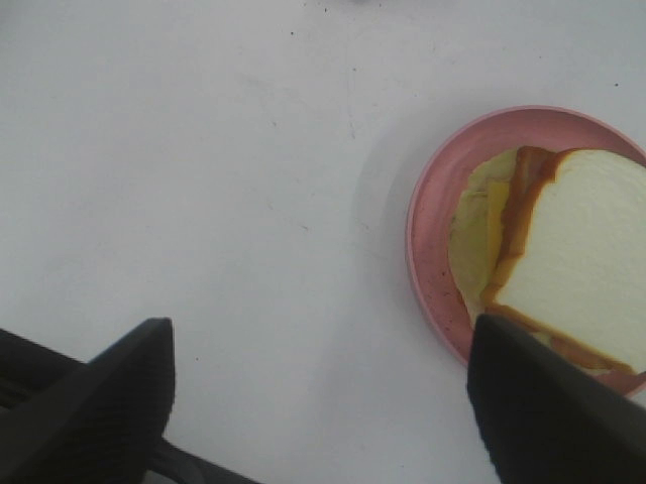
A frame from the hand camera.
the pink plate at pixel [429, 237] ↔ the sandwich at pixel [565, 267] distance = 9 cm
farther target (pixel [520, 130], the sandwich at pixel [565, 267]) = pixel [520, 130]
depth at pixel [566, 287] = 32 cm
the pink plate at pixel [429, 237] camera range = 36 cm
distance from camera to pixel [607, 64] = 43 cm
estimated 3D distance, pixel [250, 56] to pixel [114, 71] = 10 cm
